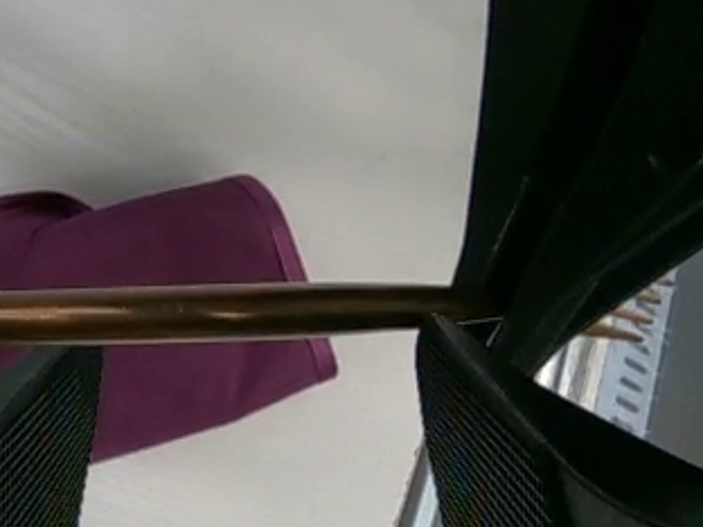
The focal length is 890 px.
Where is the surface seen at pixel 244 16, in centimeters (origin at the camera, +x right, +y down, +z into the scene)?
(-4.8, -10.9, 38.5)

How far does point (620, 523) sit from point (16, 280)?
256 millimetres

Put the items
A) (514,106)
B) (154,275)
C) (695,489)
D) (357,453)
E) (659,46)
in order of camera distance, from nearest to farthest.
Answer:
1. (695,489)
2. (659,46)
3. (514,106)
4. (154,275)
5. (357,453)

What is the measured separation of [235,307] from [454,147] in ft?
1.04

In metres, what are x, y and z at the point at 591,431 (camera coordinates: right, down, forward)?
(0.026, 0.018, 0.098)

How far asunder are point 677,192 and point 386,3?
300 millimetres

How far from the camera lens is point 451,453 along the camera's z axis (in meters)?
0.13

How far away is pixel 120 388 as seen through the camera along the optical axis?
0.31 m

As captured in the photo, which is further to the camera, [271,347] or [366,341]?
[366,341]

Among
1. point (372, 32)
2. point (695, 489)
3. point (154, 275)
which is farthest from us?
point (372, 32)

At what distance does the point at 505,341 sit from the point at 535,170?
36 millimetres

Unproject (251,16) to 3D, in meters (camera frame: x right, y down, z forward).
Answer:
(-0.045, -0.110, 0.387)

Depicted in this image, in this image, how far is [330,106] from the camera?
1.328 feet

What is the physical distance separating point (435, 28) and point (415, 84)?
1.39 inches

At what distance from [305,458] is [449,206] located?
142 millimetres

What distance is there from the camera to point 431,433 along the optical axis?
143 millimetres

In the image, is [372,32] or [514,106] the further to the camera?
[372,32]

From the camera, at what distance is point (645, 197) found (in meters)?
0.15

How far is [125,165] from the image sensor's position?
345 millimetres

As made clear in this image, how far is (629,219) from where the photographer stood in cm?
15.8

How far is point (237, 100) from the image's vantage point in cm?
37.8

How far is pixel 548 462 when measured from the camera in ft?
0.29
